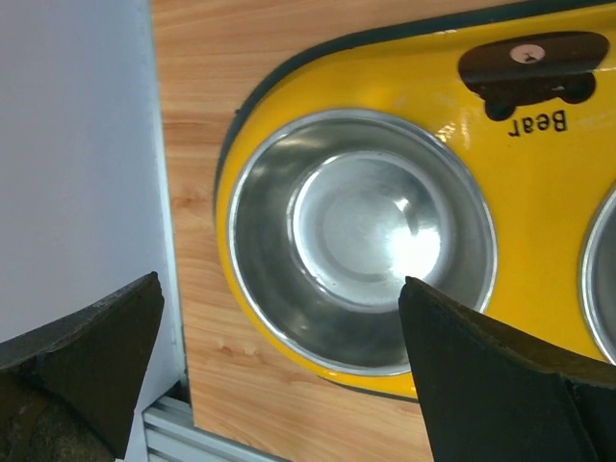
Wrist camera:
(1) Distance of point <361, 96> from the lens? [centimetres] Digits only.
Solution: 19.2
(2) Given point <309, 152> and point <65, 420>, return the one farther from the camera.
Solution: point <309, 152>
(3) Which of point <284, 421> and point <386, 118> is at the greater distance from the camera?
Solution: point <284, 421>
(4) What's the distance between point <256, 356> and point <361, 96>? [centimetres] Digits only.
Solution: 20.7
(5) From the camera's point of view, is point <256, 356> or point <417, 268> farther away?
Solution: point <256, 356>
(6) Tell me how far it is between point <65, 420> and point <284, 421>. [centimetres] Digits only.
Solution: 26.2
